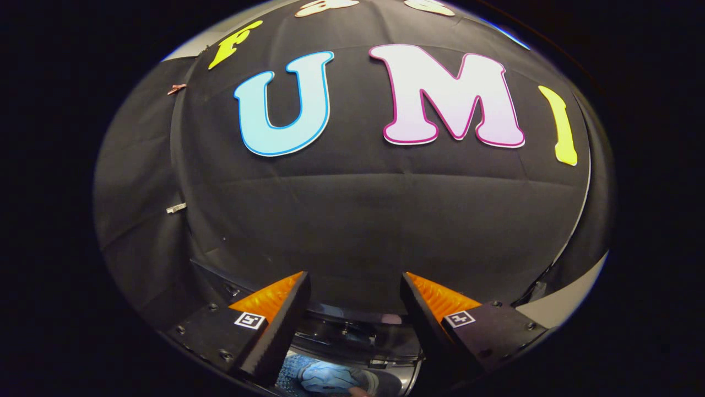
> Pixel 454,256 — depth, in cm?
41.8 cm
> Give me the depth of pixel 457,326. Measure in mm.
56 mm
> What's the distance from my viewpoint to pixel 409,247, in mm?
436 mm
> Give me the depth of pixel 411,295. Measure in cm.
11.2 cm
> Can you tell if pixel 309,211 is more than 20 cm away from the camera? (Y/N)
Y
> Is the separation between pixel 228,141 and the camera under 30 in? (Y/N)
Y
